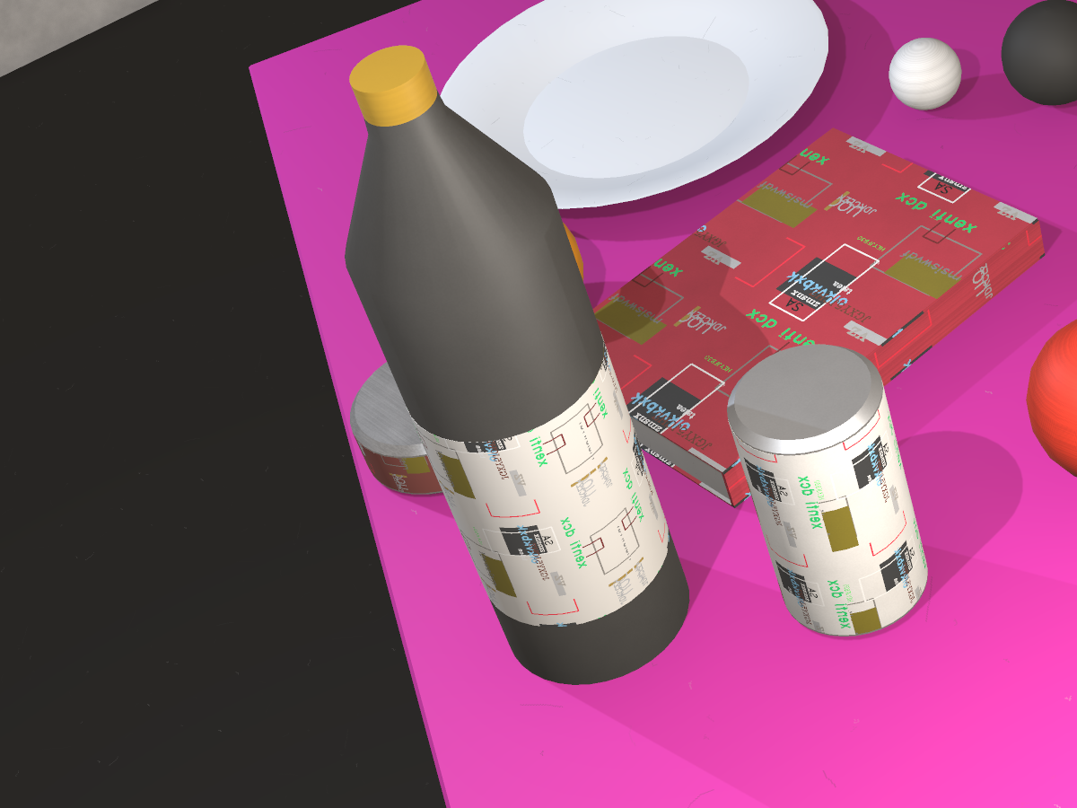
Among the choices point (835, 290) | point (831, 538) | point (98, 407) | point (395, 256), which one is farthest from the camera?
point (98, 407)

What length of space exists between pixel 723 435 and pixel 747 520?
0.140 feet

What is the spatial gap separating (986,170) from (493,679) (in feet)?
1.317

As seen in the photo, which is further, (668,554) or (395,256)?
(668,554)

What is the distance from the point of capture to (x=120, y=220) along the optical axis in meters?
3.213

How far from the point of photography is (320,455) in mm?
2711

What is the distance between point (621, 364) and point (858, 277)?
12.7 cm

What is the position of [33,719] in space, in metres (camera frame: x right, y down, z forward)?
(-0.557, 0.348, 2.516)

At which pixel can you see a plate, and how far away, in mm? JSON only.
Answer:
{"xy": [639, 89], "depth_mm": 1364}

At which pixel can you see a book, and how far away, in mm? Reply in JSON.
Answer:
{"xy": [800, 281], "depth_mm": 1160}

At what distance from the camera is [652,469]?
112.4 cm

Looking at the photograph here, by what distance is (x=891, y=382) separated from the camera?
1.122m

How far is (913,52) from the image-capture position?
1252mm

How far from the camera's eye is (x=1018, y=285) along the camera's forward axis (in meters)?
1.148

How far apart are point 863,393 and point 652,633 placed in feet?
0.523

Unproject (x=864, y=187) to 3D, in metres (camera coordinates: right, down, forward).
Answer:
(0.172, -0.114, 1.201)

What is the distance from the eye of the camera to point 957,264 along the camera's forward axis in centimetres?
113.5

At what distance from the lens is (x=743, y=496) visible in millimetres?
1088

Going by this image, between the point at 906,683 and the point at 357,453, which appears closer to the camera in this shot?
the point at 906,683
